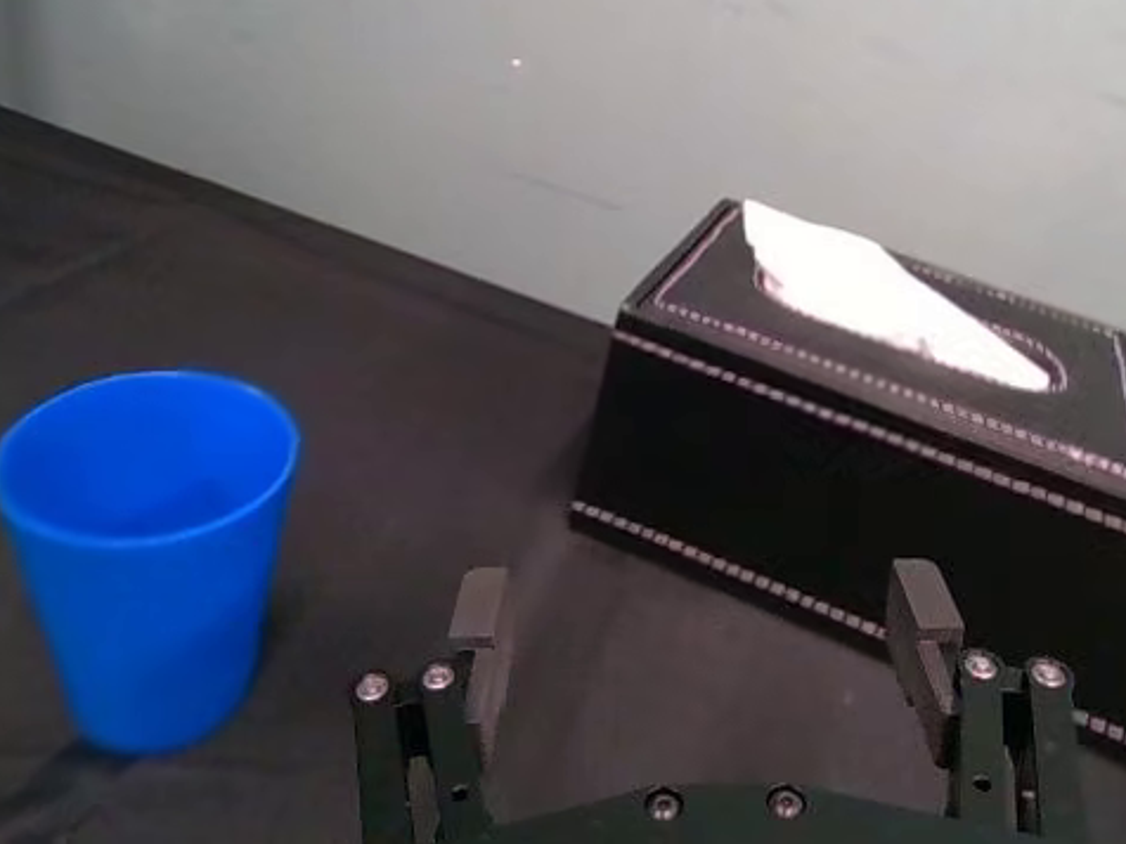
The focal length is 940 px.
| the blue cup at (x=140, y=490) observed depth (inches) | 9.9 |
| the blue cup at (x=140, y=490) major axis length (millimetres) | 92 |
